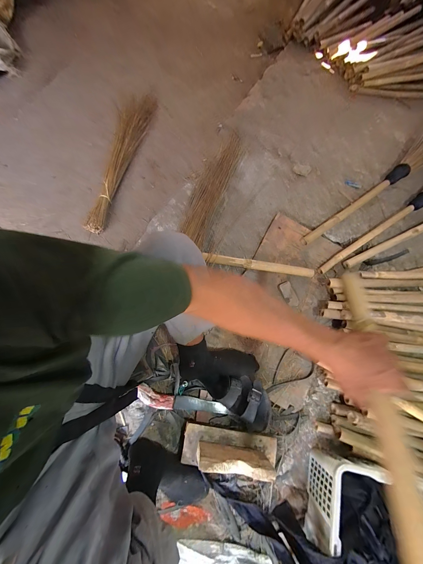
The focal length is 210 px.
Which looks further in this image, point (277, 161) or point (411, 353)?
point (277, 161)

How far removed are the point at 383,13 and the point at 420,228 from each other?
5.091ft

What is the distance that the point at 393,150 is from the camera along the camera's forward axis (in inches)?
41.73

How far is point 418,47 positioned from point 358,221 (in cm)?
108.4

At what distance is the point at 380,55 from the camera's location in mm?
1171

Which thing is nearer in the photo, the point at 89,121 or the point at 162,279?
the point at 162,279

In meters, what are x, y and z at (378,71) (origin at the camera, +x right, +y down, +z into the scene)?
(0.887, -1.116, 1.140)

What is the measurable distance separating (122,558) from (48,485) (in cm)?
15.5

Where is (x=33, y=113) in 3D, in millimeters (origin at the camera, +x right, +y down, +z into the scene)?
(-774, -731, 932)

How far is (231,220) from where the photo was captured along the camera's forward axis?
87.8 centimetres

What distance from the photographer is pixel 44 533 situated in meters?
0.29

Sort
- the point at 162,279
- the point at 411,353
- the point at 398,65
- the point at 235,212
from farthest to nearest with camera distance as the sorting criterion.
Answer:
the point at 398,65 → the point at 235,212 → the point at 411,353 → the point at 162,279

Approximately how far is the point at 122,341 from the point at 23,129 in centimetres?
108.9

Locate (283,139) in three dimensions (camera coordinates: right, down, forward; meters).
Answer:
(0.341, -0.677, 1.021)

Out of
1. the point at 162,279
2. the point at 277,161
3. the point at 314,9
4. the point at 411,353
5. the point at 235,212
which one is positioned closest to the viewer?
the point at 162,279

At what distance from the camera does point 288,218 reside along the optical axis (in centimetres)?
89.8

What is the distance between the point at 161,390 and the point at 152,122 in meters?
1.13

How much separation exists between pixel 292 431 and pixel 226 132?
1289 millimetres

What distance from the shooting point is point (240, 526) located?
22.75 inches

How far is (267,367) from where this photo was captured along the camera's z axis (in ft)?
2.33

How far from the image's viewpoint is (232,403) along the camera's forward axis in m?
0.59

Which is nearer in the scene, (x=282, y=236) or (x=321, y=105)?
(x=282, y=236)

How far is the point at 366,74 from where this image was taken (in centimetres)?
114.9
